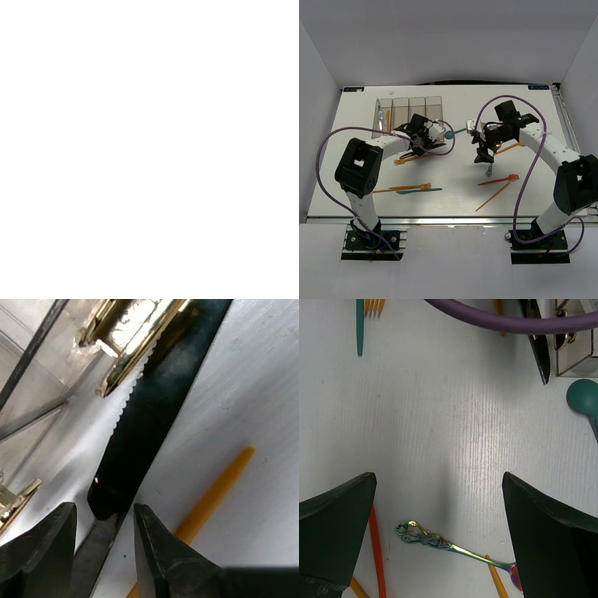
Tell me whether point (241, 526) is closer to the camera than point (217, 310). no
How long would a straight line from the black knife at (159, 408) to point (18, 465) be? approx. 6.6 centimeters
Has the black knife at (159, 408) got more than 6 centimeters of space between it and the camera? yes
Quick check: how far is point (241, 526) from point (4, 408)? approx. 10.9 centimeters
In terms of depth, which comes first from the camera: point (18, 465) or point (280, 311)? point (280, 311)
